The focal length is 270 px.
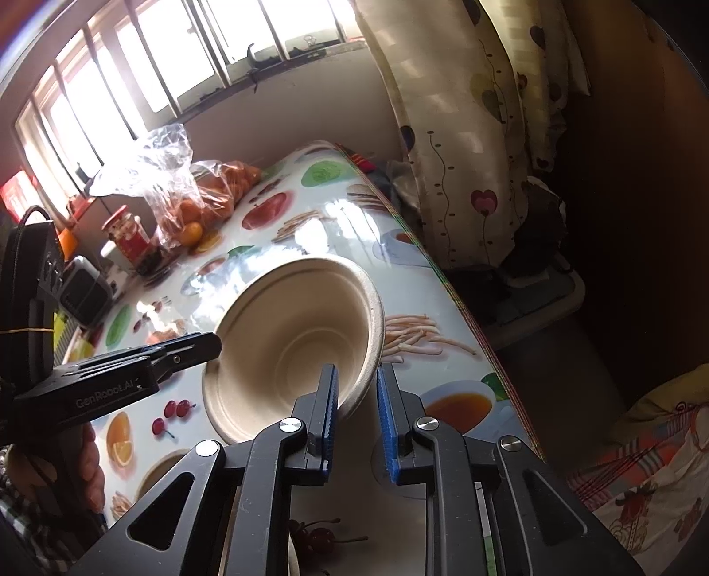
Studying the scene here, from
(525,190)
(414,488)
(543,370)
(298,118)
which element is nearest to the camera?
(414,488)

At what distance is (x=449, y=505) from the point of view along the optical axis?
46mm

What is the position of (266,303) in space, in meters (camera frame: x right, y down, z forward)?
(-0.065, 0.001, 0.196)

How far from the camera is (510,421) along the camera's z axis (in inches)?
5.10

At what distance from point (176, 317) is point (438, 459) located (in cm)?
33.6

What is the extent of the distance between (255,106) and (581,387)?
1115mm

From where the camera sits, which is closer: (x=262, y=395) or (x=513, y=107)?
(x=262, y=395)

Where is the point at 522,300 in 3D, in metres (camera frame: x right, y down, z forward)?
(0.366, -0.001, 0.514)

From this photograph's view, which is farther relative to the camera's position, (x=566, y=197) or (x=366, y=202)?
(x=566, y=197)

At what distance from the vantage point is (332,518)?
122 millimetres

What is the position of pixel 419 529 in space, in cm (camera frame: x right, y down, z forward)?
(3.5, 12.3, 10.5)

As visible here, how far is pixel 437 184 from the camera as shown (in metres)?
0.371

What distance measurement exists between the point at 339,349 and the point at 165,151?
0.502m

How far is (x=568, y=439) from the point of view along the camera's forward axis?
1.621ft

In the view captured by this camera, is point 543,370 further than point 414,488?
Yes

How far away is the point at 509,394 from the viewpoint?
0.472 ft

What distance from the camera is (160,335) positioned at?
0.280 m

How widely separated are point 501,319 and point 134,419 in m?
0.640

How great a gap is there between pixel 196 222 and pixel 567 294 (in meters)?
0.770

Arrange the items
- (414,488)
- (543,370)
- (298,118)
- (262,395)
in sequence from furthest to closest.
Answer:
(543,370) → (298,118) → (262,395) → (414,488)

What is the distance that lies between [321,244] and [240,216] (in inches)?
8.64

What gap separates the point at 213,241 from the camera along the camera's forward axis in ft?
1.262

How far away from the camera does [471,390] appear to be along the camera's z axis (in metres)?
0.146
